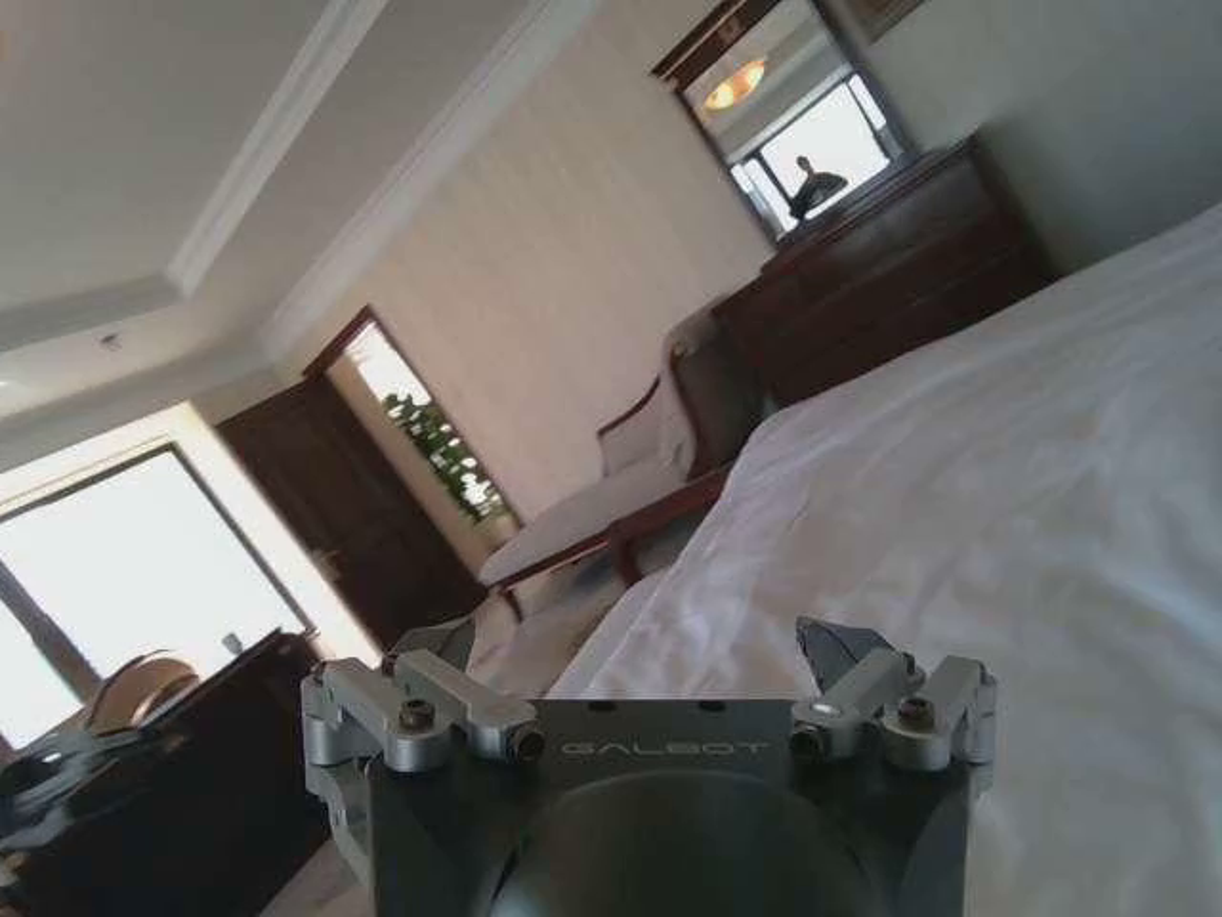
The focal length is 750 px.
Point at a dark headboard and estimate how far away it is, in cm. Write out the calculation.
Pixel: (930, 249)
Opposite edges: (740, 348), (1012, 205)
Size in the image = √((1012 − 740)² + (348 − 205)²) = 307 px
Actual size ≈ 110.3 cm
Distance = focal length × actual size / size in the image = 750 × 110.3 / 307 = 269.5 cm
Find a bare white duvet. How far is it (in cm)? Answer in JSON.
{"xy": [1003, 497], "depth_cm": 73.2}
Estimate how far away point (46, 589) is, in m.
4.047
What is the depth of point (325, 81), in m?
2.914
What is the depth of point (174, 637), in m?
4.400
